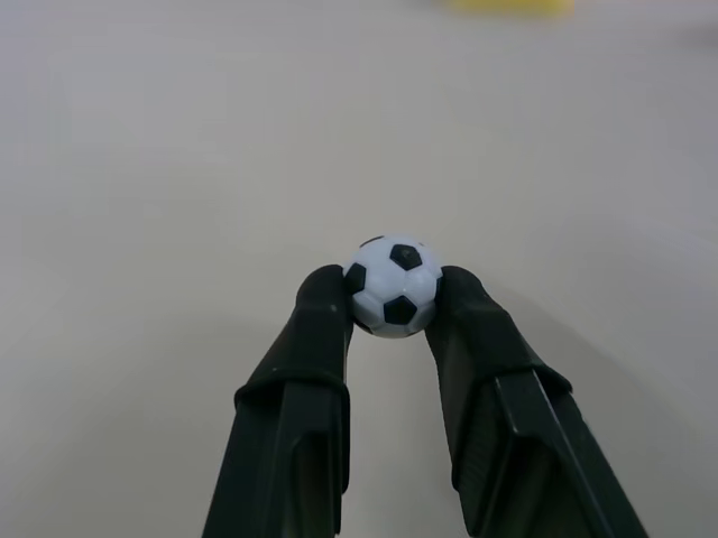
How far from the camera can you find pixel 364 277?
0.088 metres

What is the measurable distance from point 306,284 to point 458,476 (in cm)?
4.4

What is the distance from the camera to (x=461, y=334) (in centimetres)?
7.3

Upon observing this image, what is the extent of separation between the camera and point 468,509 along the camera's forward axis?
0.069 meters

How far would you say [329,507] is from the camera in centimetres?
6.3

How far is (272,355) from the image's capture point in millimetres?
69

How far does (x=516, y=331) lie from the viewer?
0.238 ft

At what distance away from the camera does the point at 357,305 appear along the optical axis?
0.087 m

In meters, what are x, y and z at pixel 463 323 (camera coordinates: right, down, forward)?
(0.017, 0.009, 0.074)

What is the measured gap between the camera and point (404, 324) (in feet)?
0.282

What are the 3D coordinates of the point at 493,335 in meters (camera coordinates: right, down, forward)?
(0.021, 0.010, 0.070)

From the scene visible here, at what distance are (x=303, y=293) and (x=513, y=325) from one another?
38mm

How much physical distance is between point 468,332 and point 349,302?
0.083 ft

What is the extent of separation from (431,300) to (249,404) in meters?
0.040

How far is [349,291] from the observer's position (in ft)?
0.291

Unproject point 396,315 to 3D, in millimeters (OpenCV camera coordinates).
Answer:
(7, 9, 85)
